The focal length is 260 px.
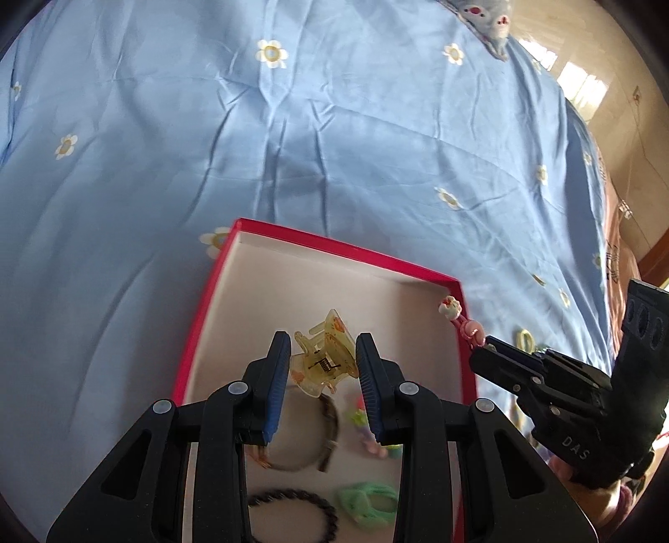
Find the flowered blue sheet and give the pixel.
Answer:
(334, 125)

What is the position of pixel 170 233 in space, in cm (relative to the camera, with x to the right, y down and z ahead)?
(-13.6, -3.7, 20.1)

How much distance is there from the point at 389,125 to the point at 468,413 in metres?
0.392

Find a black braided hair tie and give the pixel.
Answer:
(293, 513)

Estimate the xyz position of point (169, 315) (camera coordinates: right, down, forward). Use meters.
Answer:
(-0.105, 0.028, 0.153)

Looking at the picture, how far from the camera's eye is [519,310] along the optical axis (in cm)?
26.4

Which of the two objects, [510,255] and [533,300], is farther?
[510,255]

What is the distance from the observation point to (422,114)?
0.342 meters

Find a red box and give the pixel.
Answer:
[334,244]

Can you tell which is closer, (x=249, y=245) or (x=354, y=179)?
(x=249, y=245)

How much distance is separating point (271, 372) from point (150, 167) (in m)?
0.290

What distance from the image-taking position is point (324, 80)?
29.1cm

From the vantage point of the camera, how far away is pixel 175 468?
50 mm

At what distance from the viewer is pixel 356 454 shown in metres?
0.147

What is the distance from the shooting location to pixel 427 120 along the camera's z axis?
34.7 cm

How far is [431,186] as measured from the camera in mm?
343

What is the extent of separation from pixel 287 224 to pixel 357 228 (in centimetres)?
7.1

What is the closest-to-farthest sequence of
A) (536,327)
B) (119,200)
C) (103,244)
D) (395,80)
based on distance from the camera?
(103,244)
(119,200)
(536,327)
(395,80)

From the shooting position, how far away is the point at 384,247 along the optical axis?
0.258 meters

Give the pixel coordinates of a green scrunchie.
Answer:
(368, 505)

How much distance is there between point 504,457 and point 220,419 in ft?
0.284
